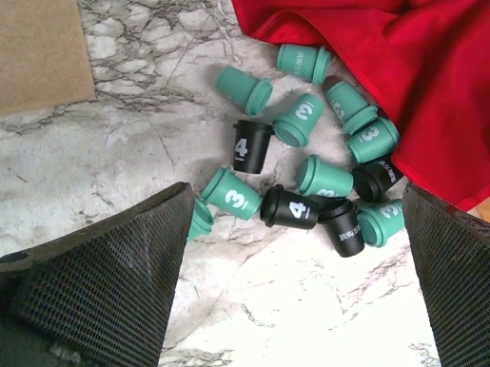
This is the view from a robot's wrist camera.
Operator: Give the distance from the end effector fingertips to the red cloth at x=477, y=54. In cm, please.
Robot: 24.1
